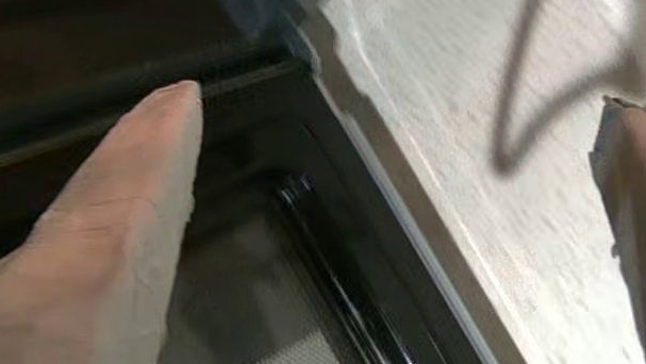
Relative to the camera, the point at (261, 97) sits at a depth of 0.332 metres.
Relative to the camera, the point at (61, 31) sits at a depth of 0.292 metres.
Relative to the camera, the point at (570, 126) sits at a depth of 0.268 metres.
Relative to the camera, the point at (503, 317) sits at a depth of 0.327 metres.
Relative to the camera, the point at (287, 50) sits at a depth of 0.344 metres.
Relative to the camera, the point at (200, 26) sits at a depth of 0.331 metres.
